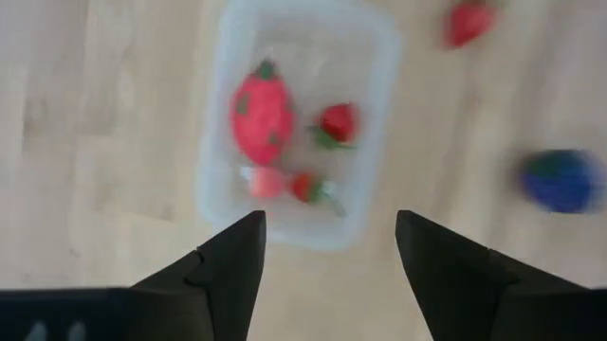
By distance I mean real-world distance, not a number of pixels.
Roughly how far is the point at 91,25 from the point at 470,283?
1.066ft

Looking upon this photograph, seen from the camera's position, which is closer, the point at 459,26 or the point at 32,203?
the point at 459,26

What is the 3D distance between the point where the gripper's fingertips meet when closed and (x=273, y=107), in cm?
13.2

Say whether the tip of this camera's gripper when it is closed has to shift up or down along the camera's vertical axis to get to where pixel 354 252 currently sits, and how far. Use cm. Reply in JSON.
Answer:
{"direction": "down", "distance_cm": 5.3}

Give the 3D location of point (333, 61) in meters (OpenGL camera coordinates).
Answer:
(0.023, 0.094, -0.258)

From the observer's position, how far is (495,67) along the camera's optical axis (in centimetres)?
25.8

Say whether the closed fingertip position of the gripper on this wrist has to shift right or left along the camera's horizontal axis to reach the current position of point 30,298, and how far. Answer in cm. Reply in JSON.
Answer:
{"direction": "left", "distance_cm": 4.1}

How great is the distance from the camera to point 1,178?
0.272 meters

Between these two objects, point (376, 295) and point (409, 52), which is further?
point (376, 295)

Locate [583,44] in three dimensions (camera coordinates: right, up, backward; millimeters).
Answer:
(232, 108, -254)

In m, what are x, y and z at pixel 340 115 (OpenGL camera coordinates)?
(0.025, 0.042, -0.222)

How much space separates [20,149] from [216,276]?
1.033ft

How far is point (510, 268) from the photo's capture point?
64mm

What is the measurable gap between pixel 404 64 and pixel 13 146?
348 millimetres

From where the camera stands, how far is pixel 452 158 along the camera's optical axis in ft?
0.876

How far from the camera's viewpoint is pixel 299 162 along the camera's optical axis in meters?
0.268

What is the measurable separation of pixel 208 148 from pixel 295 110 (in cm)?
8.3

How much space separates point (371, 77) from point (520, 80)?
0.417 feet

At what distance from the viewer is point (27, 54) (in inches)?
10.22

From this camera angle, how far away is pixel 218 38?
257 millimetres

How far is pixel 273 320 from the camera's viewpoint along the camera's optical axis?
0.286 metres

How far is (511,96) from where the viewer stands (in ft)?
0.854

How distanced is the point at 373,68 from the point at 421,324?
23.7cm

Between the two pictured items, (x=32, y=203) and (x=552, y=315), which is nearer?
(x=552, y=315)

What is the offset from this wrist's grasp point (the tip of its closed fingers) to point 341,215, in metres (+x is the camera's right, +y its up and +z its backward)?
(0.022, -0.019, -0.164)

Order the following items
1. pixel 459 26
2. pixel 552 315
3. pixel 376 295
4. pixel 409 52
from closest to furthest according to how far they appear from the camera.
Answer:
pixel 552 315
pixel 459 26
pixel 409 52
pixel 376 295

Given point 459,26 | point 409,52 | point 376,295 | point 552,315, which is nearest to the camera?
point 552,315
